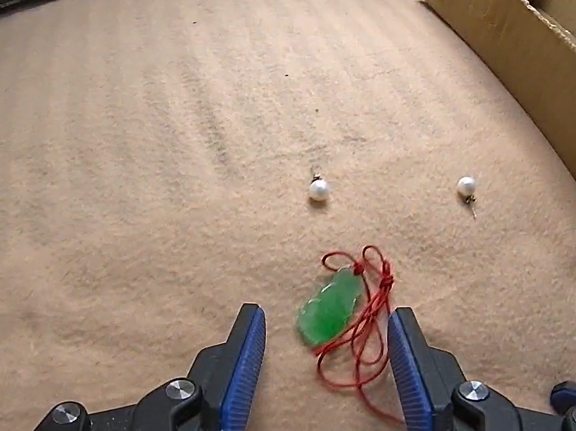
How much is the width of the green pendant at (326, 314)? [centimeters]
1.5 cm

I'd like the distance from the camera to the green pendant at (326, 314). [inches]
About 5.3 in from the camera.

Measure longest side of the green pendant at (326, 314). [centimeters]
Somewhere around 3.0 cm.

